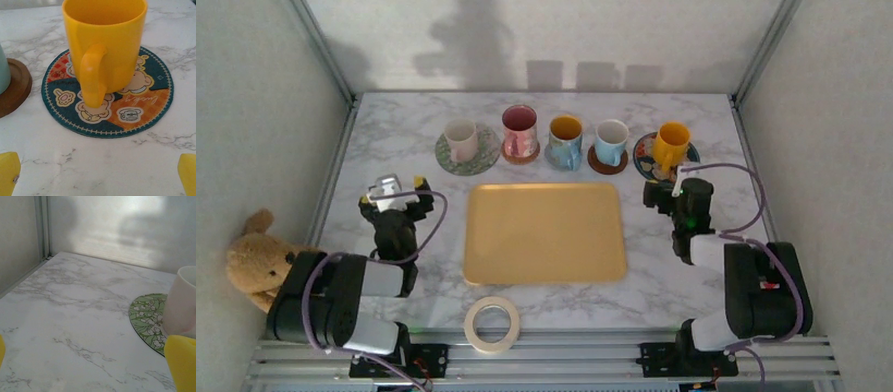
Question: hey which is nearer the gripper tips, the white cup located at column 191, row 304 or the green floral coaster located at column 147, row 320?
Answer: white cup

